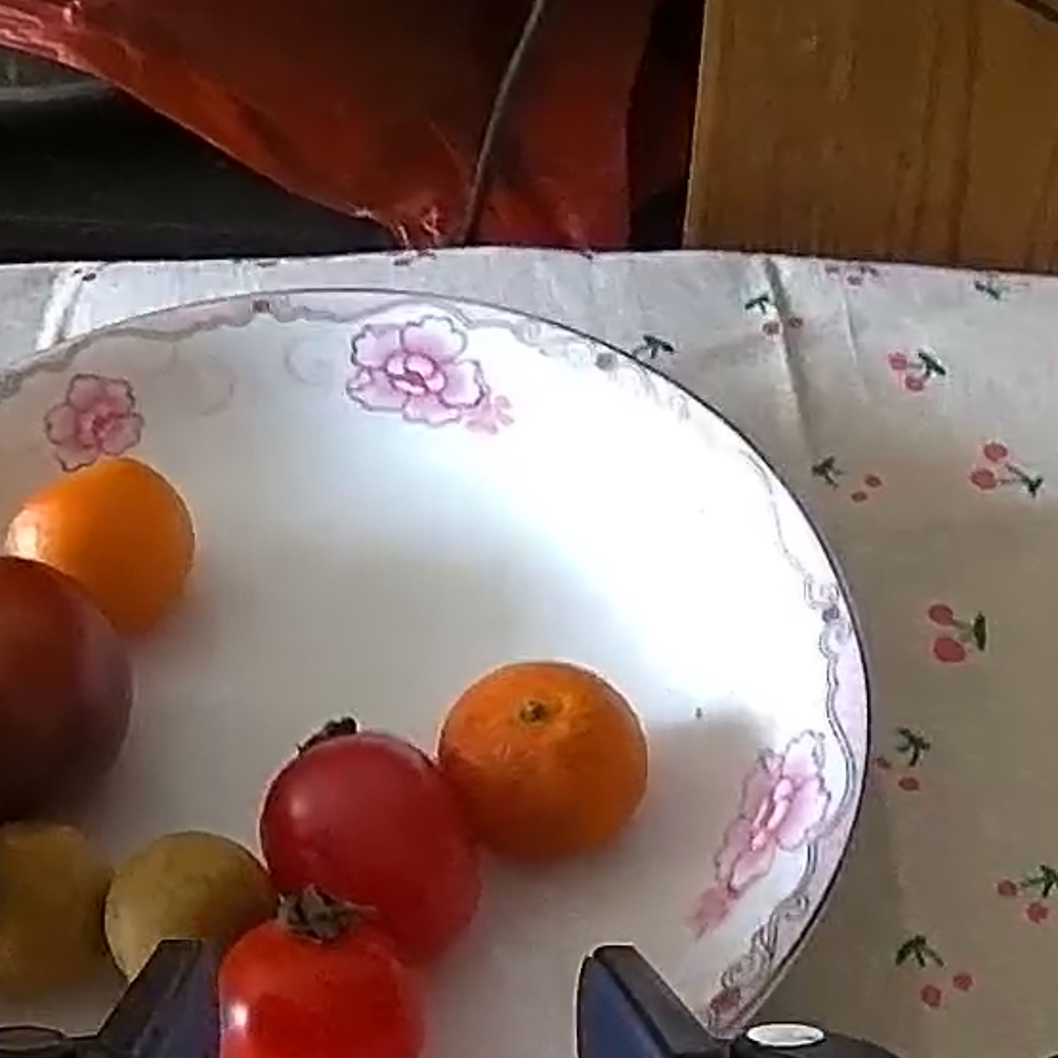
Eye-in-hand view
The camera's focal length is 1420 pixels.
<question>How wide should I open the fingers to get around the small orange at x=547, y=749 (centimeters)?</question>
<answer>I'd estimate 2.8 cm.</answer>
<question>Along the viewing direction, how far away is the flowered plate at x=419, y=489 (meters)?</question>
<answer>About 0.268 m.</answer>
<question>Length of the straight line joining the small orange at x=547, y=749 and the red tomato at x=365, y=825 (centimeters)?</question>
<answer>2.9 cm or so.</answer>
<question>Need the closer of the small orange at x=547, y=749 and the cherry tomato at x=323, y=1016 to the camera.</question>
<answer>The nearer one is the cherry tomato.</answer>
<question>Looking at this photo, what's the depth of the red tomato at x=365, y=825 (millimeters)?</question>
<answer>Roughly 193 mm from the viewpoint.</answer>
